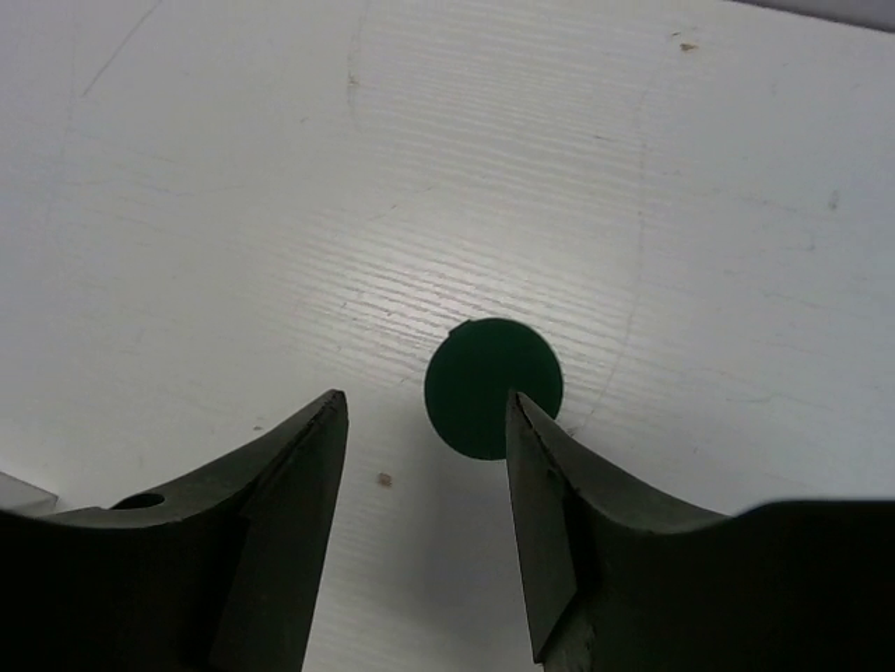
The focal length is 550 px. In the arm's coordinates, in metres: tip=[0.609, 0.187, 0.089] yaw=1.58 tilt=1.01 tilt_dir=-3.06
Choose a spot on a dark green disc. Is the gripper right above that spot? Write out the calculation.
Dark green disc: pixel (490, 357)
Spot straight below the gripper: (448, 406)
Offset right in the picture: about 0.015 m
Offset up in the picture: about 0.019 m
Picture right, in the arm's axes = (cos(yaw), sin(yaw)) = (cos(1.58), sin(1.58)) = (-0.009, 1.000)
Picture up, in the arm's axes = (-sin(yaw), cos(yaw)) = (-1.000, -0.009)
Move = offset right * picture right + offset up * picture up = 0.015 * (-0.009, 1.000) + 0.019 * (-1.000, -0.009) = (-0.019, 0.015) m
Target = tip + move = (0.609, 0.187) + (-0.019, 0.015) = (0.590, 0.202) m
Length of the move = sqrt((-0.019)^2 + 0.015^2) = 0.024 m
Lined up (within 0.02 m)? 0.024 >= 0.02, so no
